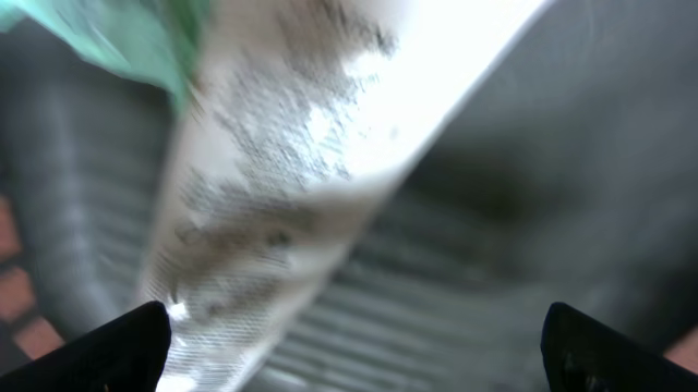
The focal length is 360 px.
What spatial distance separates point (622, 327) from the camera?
0.126 metres

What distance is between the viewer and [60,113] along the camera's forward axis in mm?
124

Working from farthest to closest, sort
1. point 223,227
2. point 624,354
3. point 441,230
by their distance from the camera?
point 441,230
point 223,227
point 624,354

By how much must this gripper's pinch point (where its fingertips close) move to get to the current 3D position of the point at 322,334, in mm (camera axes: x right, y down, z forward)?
(-12, 30, 68)

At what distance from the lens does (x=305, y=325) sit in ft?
0.532

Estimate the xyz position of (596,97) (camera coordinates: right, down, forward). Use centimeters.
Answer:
(6.8, -2.8, 9.7)

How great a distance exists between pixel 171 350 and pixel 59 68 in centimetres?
10.0

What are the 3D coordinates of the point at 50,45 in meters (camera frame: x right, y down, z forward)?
(-0.095, -0.048, 0.111)

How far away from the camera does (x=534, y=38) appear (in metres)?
0.093

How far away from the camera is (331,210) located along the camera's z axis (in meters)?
0.100

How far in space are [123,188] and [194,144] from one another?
0.077 m

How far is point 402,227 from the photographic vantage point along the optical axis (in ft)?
0.419

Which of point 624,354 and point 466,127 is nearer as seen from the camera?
point 624,354

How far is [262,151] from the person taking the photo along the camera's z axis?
87 mm

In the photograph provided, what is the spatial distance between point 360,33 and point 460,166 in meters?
0.058

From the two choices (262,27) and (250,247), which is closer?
(262,27)

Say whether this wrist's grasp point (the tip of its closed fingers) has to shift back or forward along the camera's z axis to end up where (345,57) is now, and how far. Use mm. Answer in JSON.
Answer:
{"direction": "back", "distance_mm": 20}

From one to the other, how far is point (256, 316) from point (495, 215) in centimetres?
8.6

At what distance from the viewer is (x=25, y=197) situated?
13.3cm

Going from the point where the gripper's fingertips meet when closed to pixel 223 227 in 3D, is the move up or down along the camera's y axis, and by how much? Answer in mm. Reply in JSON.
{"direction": "up", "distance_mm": 26}

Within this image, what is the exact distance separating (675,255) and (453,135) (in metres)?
0.080

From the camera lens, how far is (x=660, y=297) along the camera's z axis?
0.117m

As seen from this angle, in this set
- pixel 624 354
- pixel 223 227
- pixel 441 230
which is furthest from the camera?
pixel 441 230

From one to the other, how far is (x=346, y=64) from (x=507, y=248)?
88mm

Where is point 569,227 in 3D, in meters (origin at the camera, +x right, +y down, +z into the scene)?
(0.073, 0.010, 0.117)

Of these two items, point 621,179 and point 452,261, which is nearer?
point 621,179

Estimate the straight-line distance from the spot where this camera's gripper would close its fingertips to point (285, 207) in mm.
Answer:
35
